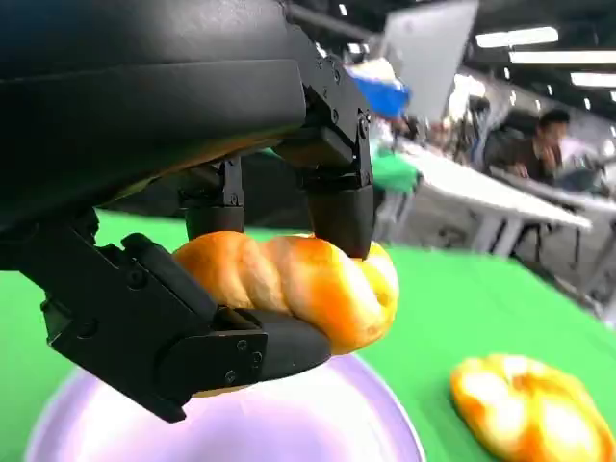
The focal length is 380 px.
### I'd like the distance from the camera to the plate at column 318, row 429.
22.9 centimeters

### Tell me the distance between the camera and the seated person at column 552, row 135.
232.6 centimeters

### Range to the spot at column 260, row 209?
85.0 centimeters

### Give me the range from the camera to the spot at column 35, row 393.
20.9 centimeters

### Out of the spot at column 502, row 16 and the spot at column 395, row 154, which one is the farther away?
the spot at column 502, row 16

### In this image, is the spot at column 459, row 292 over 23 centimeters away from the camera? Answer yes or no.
yes

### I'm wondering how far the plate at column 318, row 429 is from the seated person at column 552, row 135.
266.9 centimeters

